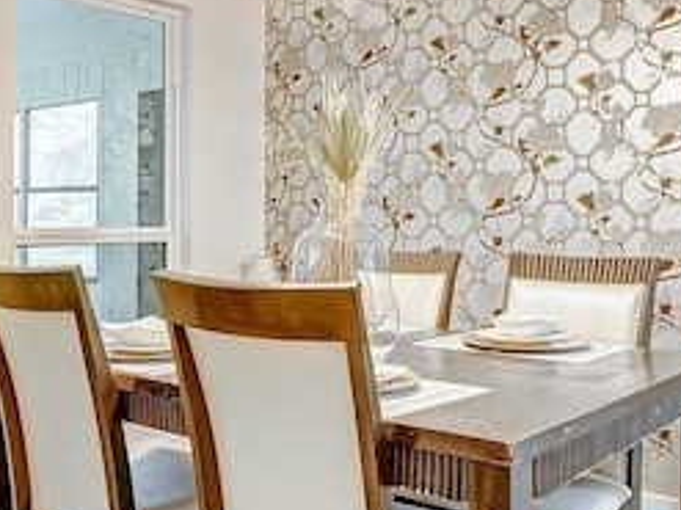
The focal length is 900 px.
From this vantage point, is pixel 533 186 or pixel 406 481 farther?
pixel 533 186

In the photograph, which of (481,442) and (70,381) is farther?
(70,381)

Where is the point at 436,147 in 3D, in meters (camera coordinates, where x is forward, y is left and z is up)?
(3.64, -0.40, 0.44)

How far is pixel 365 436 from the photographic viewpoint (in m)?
1.33

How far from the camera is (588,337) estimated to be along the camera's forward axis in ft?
7.92

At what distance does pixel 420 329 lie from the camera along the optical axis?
2.61 metres

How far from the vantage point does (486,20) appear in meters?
3.48

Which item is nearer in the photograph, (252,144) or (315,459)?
(315,459)

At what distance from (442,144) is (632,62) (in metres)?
0.83

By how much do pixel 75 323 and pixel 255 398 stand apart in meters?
0.48

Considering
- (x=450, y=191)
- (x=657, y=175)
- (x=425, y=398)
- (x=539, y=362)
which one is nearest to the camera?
(x=425, y=398)

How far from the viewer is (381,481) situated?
4.44 feet

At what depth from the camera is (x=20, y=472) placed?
203 cm

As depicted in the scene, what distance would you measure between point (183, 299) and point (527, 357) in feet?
3.03

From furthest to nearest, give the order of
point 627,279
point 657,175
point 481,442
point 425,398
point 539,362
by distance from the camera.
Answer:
1. point 657,175
2. point 627,279
3. point 539,362
4. point 425,398
5. point 481,442

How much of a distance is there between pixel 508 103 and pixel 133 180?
5.31ft

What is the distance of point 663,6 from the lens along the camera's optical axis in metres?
3.02

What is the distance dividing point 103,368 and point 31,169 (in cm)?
197

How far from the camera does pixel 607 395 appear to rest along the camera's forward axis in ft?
5.26

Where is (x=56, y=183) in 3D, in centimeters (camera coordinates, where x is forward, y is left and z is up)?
(357, 112, 28)

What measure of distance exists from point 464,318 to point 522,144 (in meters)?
0.72

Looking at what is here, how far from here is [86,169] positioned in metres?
3.69

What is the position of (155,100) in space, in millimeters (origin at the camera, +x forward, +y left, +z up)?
(3939, 804, 677)
